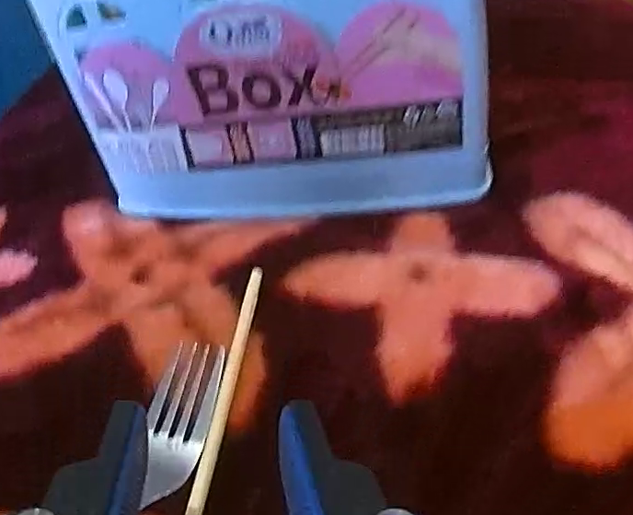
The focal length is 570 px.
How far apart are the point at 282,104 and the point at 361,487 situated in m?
0.167

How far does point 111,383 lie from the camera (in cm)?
19.3

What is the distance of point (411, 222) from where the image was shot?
246 millimetres

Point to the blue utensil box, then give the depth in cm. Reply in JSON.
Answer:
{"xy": [262, 77], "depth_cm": 21.5}

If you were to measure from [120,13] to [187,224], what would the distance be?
10.3 centimetres

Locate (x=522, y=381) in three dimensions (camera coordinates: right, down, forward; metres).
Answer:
(0.068, 0.039, 0.172)

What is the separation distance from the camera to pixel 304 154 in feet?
0.792

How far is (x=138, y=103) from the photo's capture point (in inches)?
9.09

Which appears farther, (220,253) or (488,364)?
(220,253)

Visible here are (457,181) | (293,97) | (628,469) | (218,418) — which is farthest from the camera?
(457,181)

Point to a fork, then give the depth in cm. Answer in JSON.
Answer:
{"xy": [180, 419], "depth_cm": 17.7}

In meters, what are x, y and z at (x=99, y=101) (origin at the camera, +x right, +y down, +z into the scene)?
(-0.095, -0.071, 0.235)

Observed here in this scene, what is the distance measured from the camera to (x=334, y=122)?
0.230 m

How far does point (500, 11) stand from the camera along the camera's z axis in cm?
41.1

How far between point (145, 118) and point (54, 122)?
0.641 ft

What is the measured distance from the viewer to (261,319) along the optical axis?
208mm

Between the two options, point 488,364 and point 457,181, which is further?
point 457,181

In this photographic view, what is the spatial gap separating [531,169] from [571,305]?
9.2 centimetres

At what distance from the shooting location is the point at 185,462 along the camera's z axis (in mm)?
166

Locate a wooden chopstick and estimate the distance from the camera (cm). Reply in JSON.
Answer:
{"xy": [198, 509], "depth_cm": 15.2}
